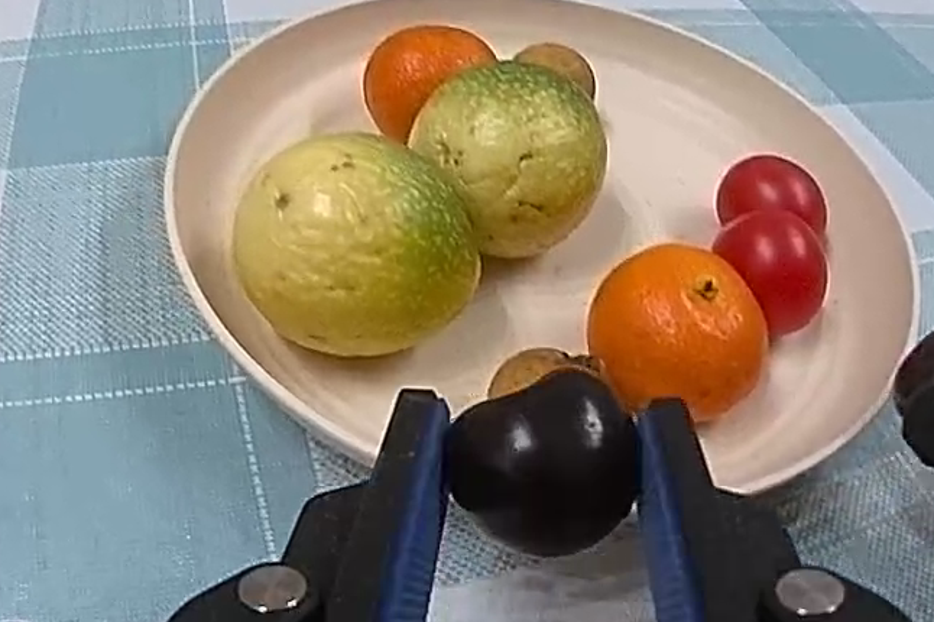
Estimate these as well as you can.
In this shot, the vertical image direction of the cream plate at pixel 855,165 with respect to the dark purple fruit at pixel 541,459 is up.
In terms of distance from the viewer, the dark purple fruit at pixel 541,459 is, compared with the cream plate at pixel 855,165, closer.
Moving the dark purple fruit at pixel 541,459 over to the cream plate at pixel 855,165 requires a horizontal shift in the frame to the right.
